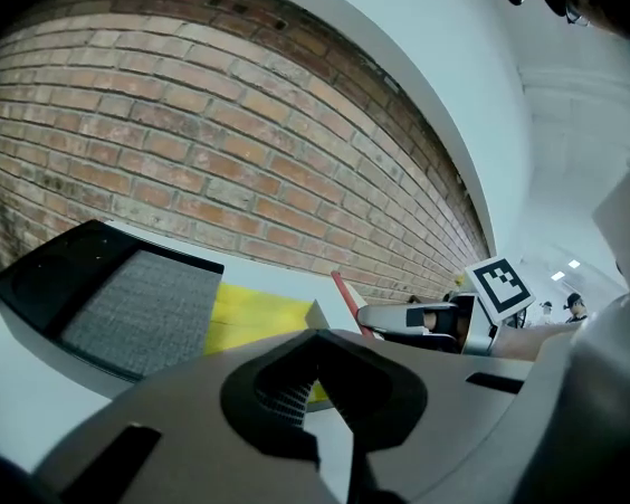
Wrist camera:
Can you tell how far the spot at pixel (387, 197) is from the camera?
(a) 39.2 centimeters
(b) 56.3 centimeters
(b) 56.3 centimeters
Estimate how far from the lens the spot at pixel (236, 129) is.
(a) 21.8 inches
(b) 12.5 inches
(b) 12.5 inches
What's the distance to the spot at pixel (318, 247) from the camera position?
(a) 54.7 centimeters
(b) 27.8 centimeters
(a) 54.7 centimeters
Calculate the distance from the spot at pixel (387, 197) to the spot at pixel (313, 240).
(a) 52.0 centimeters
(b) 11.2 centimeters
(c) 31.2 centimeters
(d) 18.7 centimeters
(c) 31.2 centimeters
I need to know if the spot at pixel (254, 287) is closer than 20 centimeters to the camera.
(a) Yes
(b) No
(b) No
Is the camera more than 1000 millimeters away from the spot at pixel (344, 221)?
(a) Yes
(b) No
(b) No
